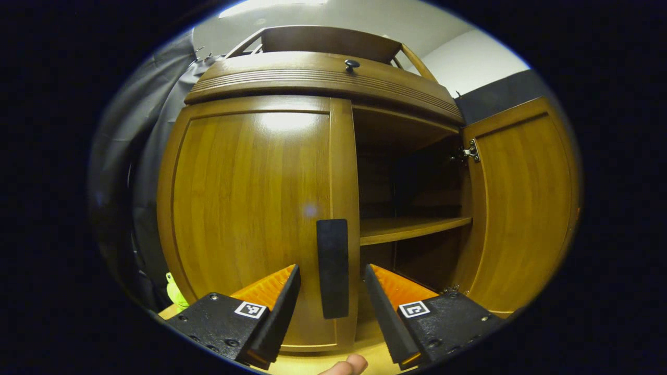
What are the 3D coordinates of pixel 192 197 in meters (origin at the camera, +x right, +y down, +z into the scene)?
(-0.161, 0.009, 0.141)

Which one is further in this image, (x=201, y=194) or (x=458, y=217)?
(x=458, y=217)

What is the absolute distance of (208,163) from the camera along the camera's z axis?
151mm

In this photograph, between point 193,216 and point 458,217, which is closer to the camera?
point 193,216

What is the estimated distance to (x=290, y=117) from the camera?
0.595 feet

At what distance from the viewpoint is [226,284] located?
137mm

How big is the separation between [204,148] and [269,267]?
174mm

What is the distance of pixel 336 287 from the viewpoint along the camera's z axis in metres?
0.131

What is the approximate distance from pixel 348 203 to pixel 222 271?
0.174m

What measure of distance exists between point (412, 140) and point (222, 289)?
46.7 cm

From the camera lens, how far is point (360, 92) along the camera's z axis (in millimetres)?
203

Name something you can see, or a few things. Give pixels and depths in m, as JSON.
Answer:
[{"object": "small dark knob", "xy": [351, 64], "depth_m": 0.197}, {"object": "dark vertical bar handle", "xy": [333, 267], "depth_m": 0.133}, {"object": "metal hinge", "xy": [470, 153], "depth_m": 0.251}]

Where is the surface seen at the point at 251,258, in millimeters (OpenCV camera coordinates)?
(-86, 83, 150)

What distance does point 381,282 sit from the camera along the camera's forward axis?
4.05 inches

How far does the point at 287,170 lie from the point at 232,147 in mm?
75

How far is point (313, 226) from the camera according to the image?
0.554 ft

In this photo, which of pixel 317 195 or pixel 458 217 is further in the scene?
pixel 458 217

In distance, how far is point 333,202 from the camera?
17.7cm
